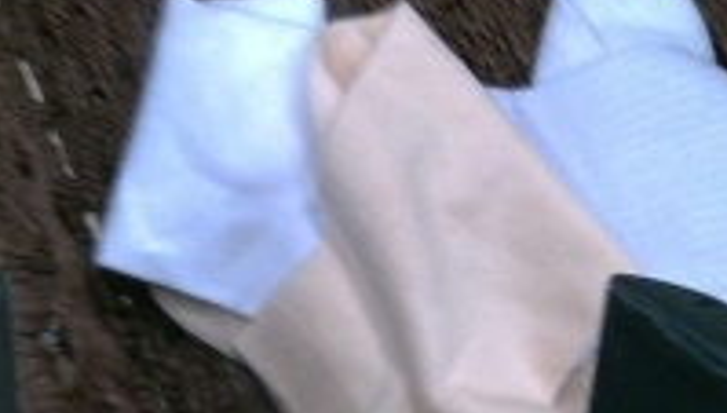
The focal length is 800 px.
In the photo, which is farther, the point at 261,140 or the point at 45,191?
the point at 261,140

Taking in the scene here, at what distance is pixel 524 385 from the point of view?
0.603 ft

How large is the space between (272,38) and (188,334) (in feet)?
0.272

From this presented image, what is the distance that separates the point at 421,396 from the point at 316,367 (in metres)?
0.030

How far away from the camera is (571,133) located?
0.682 ft

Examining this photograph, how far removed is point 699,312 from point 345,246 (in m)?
0.110

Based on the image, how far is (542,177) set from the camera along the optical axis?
0.193m

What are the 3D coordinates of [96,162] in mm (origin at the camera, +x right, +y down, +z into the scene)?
(-77, -13, 223)

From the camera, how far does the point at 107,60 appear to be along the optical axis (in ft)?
0.758

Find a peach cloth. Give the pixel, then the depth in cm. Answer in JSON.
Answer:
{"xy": [447, 381], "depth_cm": 17.6}

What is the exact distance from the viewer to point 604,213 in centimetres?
19.8

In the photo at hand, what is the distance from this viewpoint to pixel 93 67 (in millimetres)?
230

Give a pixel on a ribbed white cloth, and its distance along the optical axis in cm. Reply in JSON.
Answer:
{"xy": [721, 177], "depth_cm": 19.4}

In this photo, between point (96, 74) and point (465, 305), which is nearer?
point (465, 305)

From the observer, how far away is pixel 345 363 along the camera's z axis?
193 millimetres

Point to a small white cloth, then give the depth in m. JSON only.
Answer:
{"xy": [228, 162], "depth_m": 0.203}

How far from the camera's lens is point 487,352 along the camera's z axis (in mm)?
183

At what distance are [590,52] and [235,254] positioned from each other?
0.105 meters

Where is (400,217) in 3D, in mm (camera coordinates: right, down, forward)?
(7, 3, 183)
